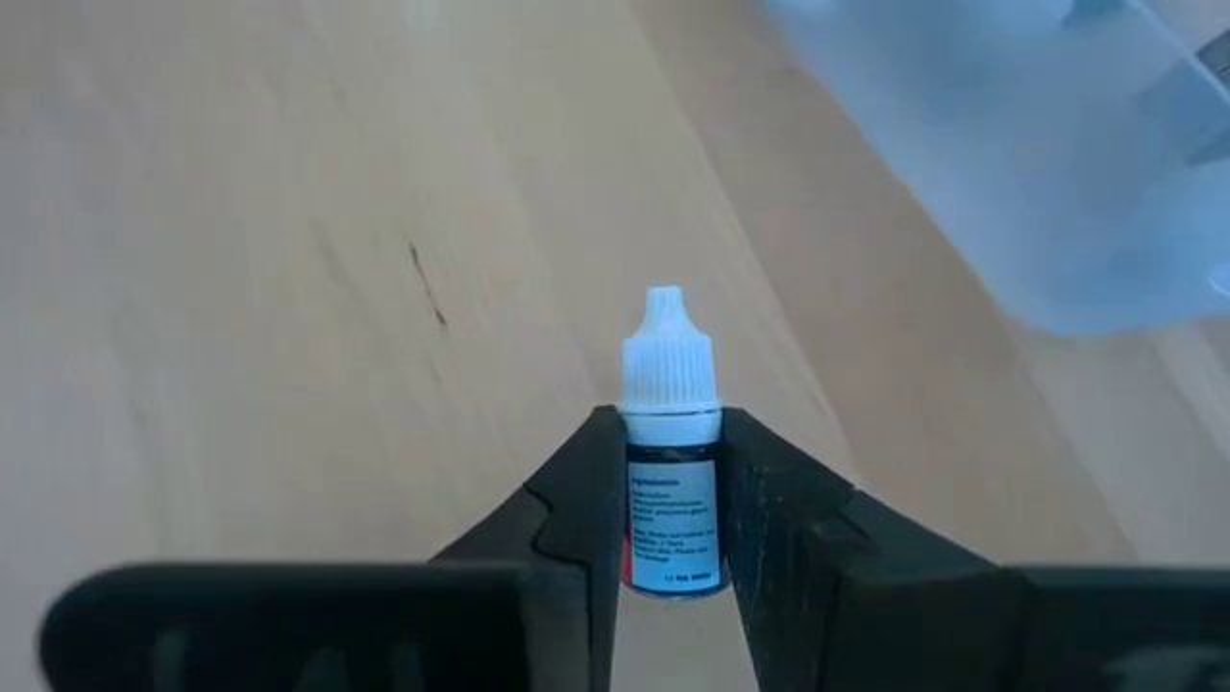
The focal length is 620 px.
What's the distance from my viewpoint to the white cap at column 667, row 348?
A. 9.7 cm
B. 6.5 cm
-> A
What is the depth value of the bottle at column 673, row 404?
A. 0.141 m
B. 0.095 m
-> B
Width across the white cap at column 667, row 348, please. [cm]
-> 1.4 cm.
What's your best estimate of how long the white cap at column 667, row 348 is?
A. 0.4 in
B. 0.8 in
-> B
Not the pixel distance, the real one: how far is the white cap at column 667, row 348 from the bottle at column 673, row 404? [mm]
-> 9 mm.
